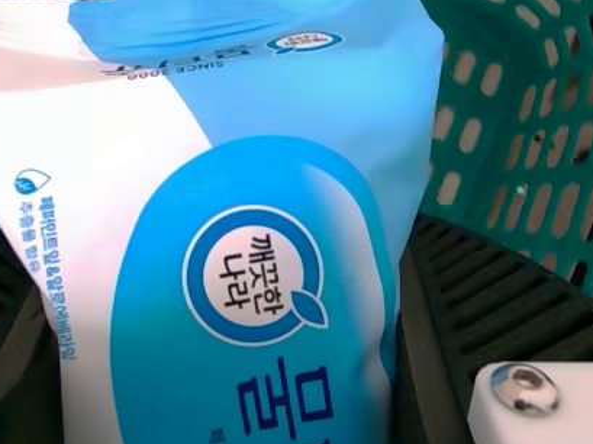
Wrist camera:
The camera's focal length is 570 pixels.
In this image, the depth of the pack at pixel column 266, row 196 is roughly 8.4 cm.
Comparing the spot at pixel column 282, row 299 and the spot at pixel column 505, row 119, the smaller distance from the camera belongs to the spot at pixel column 282, row 299.
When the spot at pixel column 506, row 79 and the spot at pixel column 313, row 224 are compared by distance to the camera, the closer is the spot at pixel column 313, row 224.
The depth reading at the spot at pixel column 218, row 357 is 8.7 cm.
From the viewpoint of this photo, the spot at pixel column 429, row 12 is 33.3 cm away.
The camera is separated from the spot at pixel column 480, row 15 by 32.3 cm.
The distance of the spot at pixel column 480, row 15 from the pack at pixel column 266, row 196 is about 28.9 cm.
